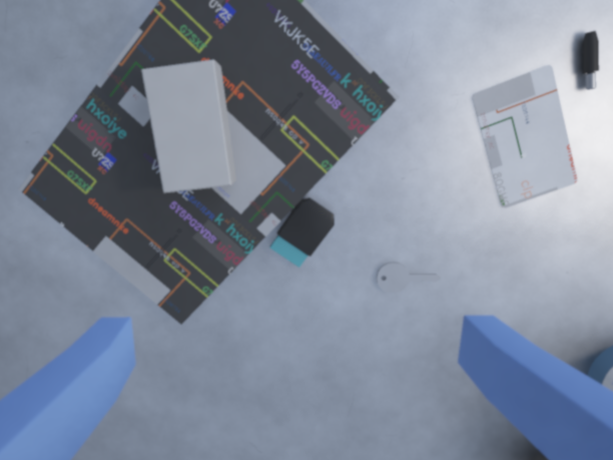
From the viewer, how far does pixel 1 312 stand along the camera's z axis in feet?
1.023

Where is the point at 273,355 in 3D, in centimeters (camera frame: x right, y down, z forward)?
(-2.8, 10.3, 33.2)

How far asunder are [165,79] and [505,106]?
0.229 metres

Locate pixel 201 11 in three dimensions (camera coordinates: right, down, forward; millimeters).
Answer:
(-69, -142, 256)

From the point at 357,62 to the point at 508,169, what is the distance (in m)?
0.133

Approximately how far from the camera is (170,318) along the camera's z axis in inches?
12.59

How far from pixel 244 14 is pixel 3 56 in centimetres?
17.6

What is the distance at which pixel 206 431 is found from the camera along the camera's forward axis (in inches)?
13.67

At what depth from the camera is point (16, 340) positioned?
1.045 ft

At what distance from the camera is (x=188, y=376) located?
1.093 ft

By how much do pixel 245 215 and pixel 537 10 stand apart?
236 mm

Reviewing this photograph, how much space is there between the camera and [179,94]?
0.242 meters

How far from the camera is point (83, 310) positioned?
315mm

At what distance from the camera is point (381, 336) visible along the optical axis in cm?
33.2
